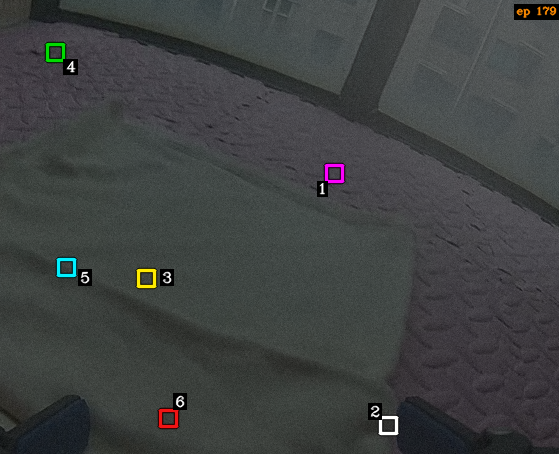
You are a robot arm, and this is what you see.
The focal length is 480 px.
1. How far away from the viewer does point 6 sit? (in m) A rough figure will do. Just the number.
0.15
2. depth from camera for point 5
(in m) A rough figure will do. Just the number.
0.19
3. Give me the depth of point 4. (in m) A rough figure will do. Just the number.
0.55
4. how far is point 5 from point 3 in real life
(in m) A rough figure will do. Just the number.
0.04
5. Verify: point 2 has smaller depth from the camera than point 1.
yes
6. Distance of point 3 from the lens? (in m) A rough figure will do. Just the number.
0.23
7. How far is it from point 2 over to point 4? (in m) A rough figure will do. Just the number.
0.59
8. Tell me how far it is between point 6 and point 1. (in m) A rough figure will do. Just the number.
0.34
